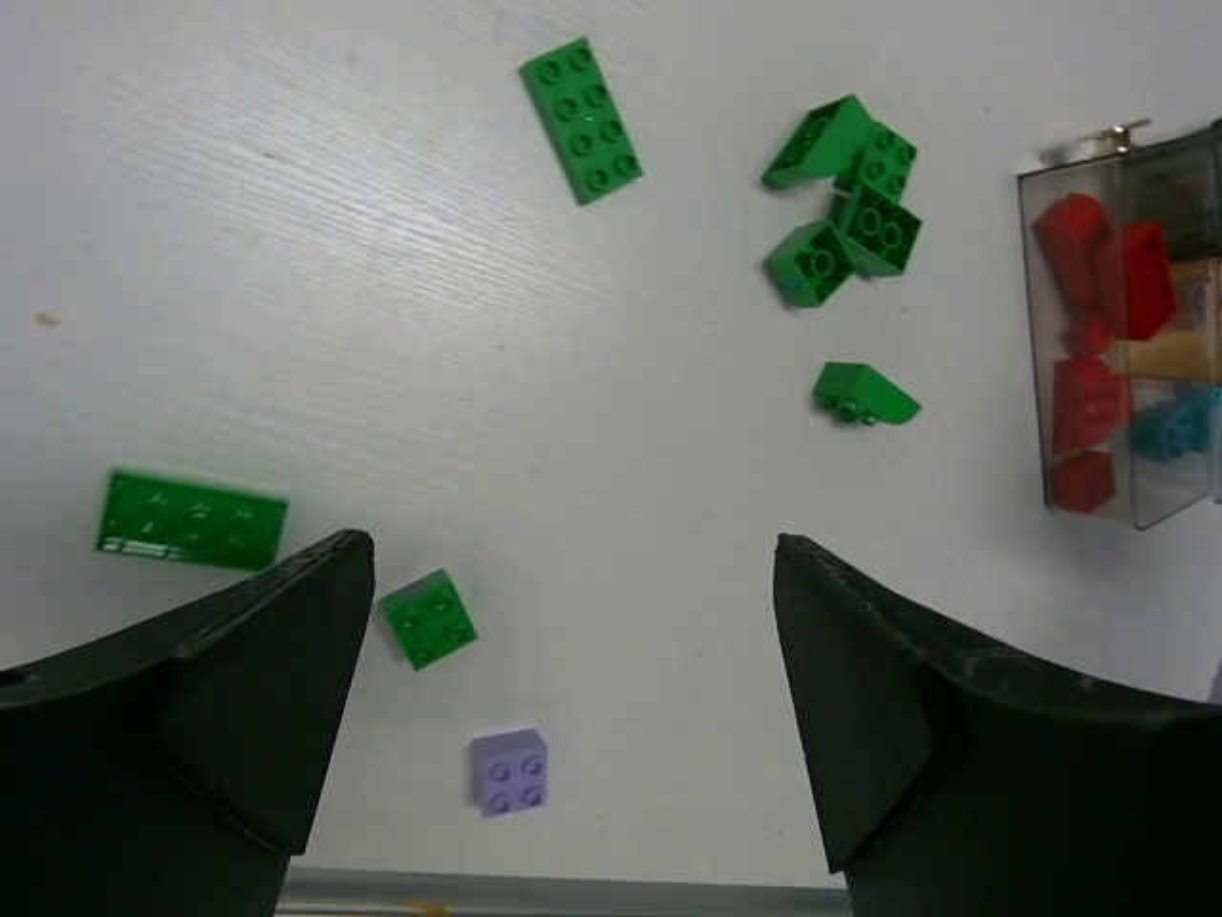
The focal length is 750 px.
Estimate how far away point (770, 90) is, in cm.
37.5
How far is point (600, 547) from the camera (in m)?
0.376
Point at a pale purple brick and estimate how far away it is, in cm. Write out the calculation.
Pixel: (510, 763)
Opposite edges: (503, 733), (518, 808)
Apparent size = sqrt((518 - 503)**2 + (808 - 733)**2) = 76 px
Actual size ~ 3.6 cm
Depth = focal length * actual size / apparent size = 750 * 3.6 / 76 = 35.5 cm
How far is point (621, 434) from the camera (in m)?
0.371
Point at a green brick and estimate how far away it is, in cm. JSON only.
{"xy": [566, 85], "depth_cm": 32.6}
